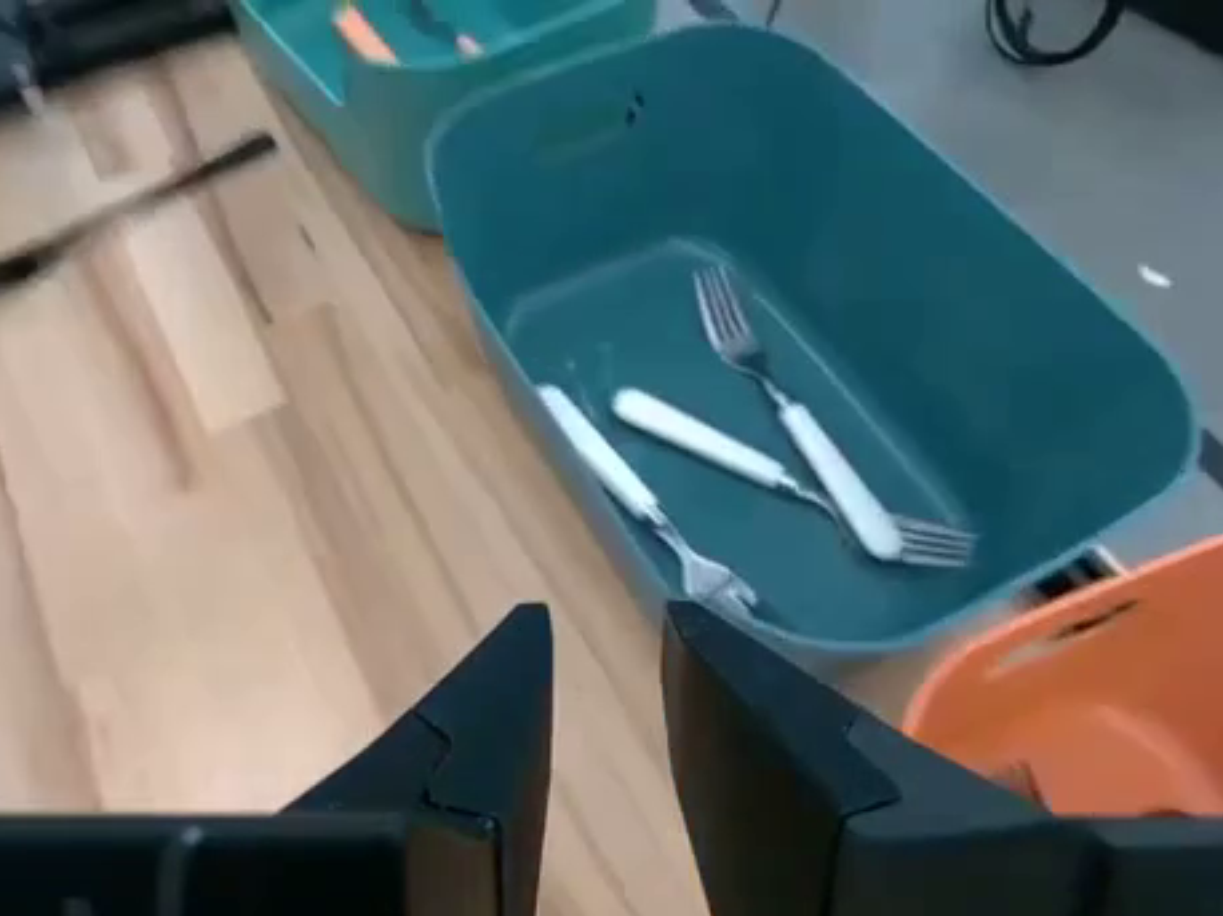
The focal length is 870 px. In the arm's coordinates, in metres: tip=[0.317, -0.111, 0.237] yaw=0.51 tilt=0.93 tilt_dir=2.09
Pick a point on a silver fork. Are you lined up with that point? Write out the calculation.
Silver fork: at (898, 538)
Going straight down, the gripper lands at: (571, 900)
Error right in the picture ≈ 0.146 m
Error up in the picture ≈ 0.143 m
Picture right, in the arm's axes = (cos(yaw), sin(yaw)) = (cos(0.51), sin(0.51)) = (0.873, 0.488)
Picture up, in the arm's axes = (-sin(yaw), cos(yaw)) = (-0.488, 0.873)
Move = error right · picture right + error up · picture up = 0.146 · (0.873, 0.488) + 0.143 · (-0.488, 0.873) = (0.058, 0.196) m
New position = tip + move = (0.317, -0.111) + (0.058, 0.196) = (0.375, 0.085) m
Distance to move = √(0.058² + 0.196²) = 0.204 m
Lined up (within 0.02 m)? 0.204 ≥ 0.02, so no
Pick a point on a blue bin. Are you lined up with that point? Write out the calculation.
Blue bin: at (690, 150)
Going straight down, the gripper lands at: (571, 900)
Error right in the picture ≈ 0.064 m
Error up in the picture ≈ 0.328 m
Picture right, in the arm's axes = (cos(yaw), sin(yaw)) = (cos(0.51), sin(0.51)) = (0.873, 0.488)
Picture up, in the arm's axes = (-sin(yaw), cos(yaw)) = (-0.488, 0.873)
Move = error right · picture right + error up · picture up = 0.064 · (0.873, 0.488) + 0.328 · (-0.488, 0.873) = (-0.104, 0.318) m
New position = tip + move = (0.317, -0.111) + (-0.104, 0.318) = (0.213, 0.207) m
Distance to move = √((-0.104)² + 0.318²) = 0.335 m
Lined up (within 0.02 m)? 0.335 ≥ 0.02, so no
